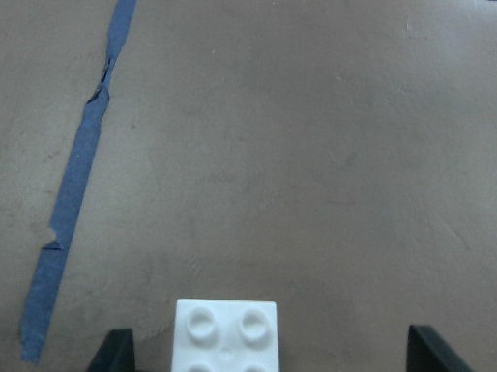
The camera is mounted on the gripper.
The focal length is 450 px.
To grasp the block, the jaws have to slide left.
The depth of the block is thirteen centimetres.
